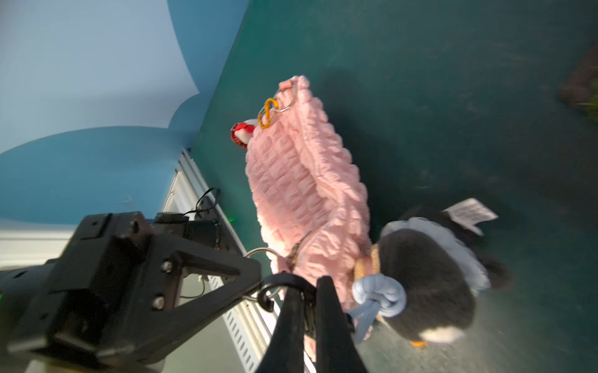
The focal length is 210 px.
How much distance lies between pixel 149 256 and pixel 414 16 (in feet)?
1.162

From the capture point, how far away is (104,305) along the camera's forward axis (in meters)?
0.105

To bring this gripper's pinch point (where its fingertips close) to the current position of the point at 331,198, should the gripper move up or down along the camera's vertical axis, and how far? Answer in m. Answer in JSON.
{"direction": "up", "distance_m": 0.031}

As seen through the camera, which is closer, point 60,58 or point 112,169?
point 60,58

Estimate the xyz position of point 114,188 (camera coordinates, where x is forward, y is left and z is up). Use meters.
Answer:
(0.599, 0.528, -0.029)

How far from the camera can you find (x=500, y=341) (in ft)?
0.580

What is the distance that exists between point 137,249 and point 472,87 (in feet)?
1.026

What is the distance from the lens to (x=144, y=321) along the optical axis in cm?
11.3

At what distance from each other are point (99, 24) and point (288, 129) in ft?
1.529

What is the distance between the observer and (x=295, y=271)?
17.4 centimetres

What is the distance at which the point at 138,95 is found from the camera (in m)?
0.513

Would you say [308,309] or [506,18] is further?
[506,18]

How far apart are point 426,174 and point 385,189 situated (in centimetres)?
4.5

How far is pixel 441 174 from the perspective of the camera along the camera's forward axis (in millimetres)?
218

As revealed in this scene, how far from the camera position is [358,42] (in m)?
0.302

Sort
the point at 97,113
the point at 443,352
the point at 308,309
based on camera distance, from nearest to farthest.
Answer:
the point at 308,309, the point at 443,352, the point at 97,113

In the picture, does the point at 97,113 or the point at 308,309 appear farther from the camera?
the point at 97,113

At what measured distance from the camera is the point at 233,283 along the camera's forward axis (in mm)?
142

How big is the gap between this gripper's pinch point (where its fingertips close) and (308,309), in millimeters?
5

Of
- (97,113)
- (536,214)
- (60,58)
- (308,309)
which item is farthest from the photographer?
(97,113)

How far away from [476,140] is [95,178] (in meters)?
0.796

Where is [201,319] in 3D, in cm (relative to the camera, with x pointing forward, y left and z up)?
(12.5, 5.8, -7.9)

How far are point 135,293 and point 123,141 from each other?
1.903ft

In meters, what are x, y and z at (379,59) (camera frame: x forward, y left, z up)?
(0.278, -0.108, 0.147)

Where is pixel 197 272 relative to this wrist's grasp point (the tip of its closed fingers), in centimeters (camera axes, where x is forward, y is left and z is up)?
(5.7, 7.8, -1.3)

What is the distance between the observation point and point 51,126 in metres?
0.446

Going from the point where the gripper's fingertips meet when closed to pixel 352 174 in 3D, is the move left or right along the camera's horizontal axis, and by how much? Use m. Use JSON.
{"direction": "right", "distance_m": 0.051}
